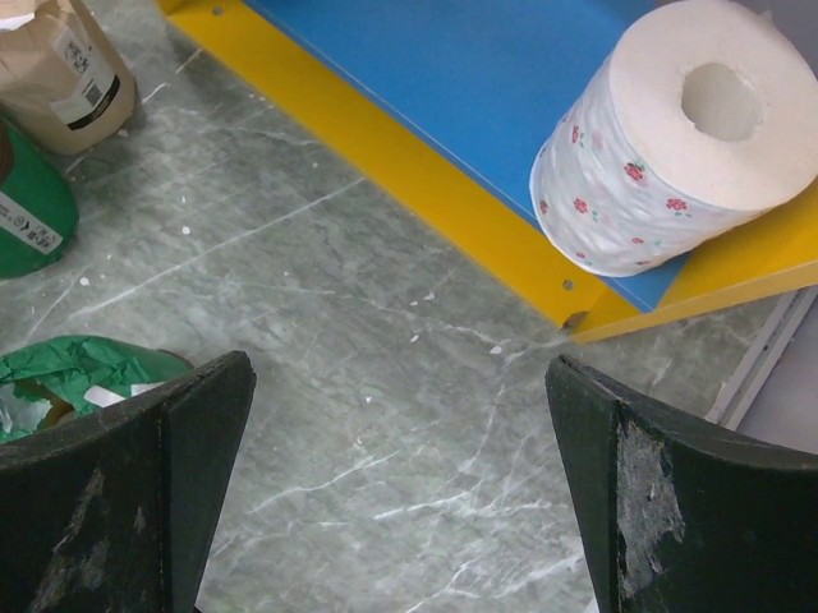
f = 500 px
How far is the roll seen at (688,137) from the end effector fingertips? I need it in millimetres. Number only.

169

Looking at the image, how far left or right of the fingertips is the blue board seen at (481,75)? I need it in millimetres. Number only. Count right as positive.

45

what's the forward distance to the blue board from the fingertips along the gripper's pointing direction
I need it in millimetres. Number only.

258

